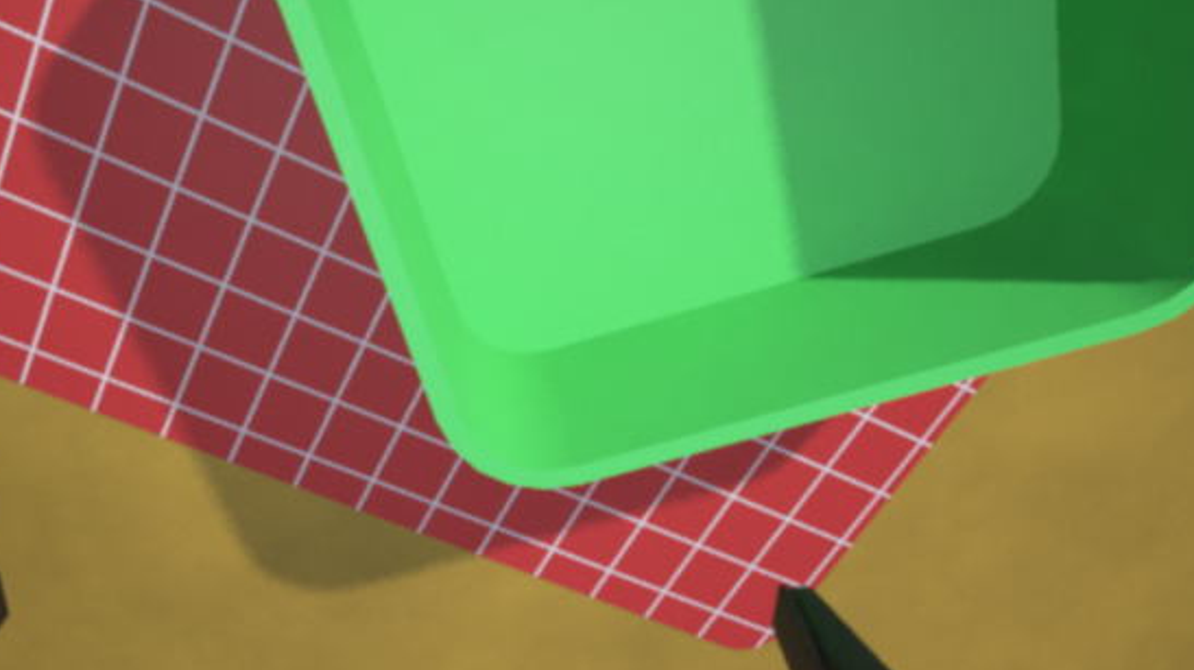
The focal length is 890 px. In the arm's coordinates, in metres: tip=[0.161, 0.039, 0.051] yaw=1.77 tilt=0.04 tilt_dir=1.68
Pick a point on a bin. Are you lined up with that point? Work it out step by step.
Bin: at (758, 46)
Where the gripper would land: (411, 318)
Offset right in the image ≈ 0.085 m
Offset up in the image ≈ 0.047 m
Image right, in the arm's axes = (cos(yaw), sin(yaw)) = (cos(1.77), sin(1.77)) = (-0.198, 0.980)
Image up, in the arm's axes = (-sin(yaw), cos(yaw)) = (-0.980, -0.198)
Move = offset right · image right + offset up · image up = 0.085 · (-0.198, 0.980) + 0.047 · (-0.980, -0.198) = (-0.063, 0.074) m
New position = tip + move = (0.161, 0.039) + (-0.063, 0.074) = (0.098, 0.113) m
Distance to move = √((-0.063)² + 0.074²) = 0.097 m
Lined up (within 0.02 m)? 0.097 ≥ 0.02, so no
